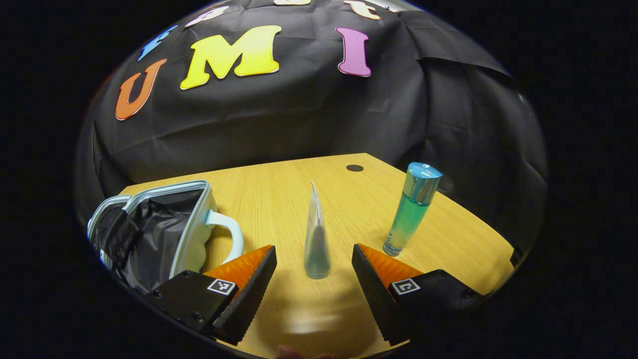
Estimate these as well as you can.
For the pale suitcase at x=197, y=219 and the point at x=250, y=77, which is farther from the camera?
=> the point at x=250, y=77
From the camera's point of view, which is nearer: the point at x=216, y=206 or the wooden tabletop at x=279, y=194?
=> the point at x=216, y=206
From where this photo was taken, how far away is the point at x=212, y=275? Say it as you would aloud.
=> seven centimetres
